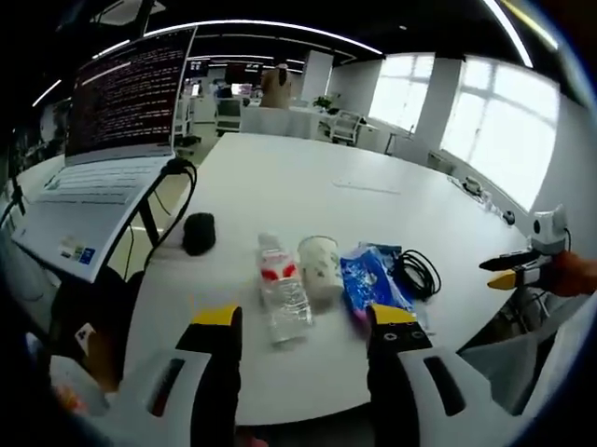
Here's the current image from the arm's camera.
Tell me how far into the scene point (x=417, y=85) sits, measured from the camera.

~258.6 cm

i need the depth for the paper cup @ (x=319, y=268)

~26.0 cm

Give me the direct distance from the paper cup @ (x=319, y=268) to the blue packet @ (x=371, y=277).

~9.7 cm

Work out whether point (x=200, y=302) or point (x=403, y=171) is the more distant one.

point (x=403, y=171)

Say which is nearer to the lens: point (x=256, y=172) or the blue packet @ (x=371, y=277).

the blue packet @ (x=371, y=277)

What's the length of the vector from point (x=241, y=250) to point (x=326, y=289)?

~16.6 cm

